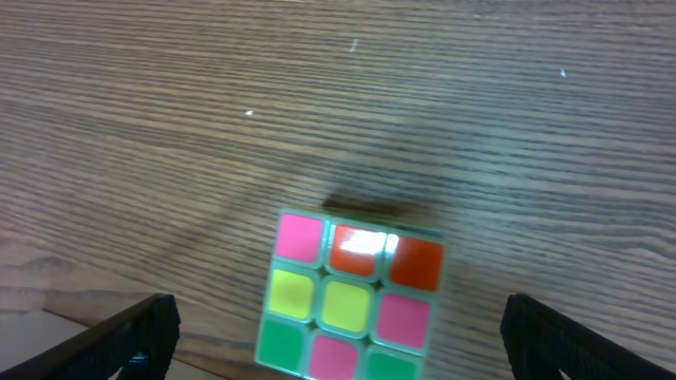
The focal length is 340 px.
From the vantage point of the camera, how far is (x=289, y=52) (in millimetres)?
179

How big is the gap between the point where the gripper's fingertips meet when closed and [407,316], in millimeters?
25

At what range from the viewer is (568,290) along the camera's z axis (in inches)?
5.69

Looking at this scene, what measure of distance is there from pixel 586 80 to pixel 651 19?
0.033m

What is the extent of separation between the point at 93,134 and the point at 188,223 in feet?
0.287

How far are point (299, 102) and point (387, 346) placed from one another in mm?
122

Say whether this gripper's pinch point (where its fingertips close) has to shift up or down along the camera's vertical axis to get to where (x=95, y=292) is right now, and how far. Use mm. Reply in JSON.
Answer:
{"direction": "down", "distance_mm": 28}

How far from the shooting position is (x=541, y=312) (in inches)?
3.08

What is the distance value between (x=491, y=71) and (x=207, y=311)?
0.617 ft

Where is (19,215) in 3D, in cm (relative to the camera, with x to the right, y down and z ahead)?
(-20.7, 1.8, 22.2)

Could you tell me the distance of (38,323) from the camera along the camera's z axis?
20.7cm

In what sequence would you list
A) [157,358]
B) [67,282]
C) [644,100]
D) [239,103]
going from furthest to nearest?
[67,282] > [239,103] > [644,100] > [157,358]

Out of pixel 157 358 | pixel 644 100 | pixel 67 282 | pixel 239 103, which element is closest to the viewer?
pixel 157 358

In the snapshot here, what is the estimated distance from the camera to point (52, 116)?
21.8cm

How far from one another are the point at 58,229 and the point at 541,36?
11.37 inches

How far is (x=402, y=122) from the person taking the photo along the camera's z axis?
0.164 metres

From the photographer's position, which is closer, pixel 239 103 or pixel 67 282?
pixel 239 103

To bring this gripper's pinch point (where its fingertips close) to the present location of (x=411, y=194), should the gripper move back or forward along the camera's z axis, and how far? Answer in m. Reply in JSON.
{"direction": "forward", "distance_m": 0.067}

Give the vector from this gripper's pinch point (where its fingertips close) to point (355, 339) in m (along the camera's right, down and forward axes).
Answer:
(0.007, 0.013, 0.014)

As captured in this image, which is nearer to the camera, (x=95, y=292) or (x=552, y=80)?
(x=552, y=80)

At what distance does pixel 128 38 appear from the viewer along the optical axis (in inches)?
8.09

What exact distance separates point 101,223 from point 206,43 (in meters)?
0.124

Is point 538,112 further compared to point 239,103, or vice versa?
point 239,103

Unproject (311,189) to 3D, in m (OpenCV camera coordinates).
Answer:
(-0.012, 0.000, 0.174)

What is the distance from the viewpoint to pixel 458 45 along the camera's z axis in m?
0.159

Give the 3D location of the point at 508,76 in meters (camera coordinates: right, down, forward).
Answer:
(0.078, -0.050, 0.153)

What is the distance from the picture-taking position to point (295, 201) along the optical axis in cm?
17.6
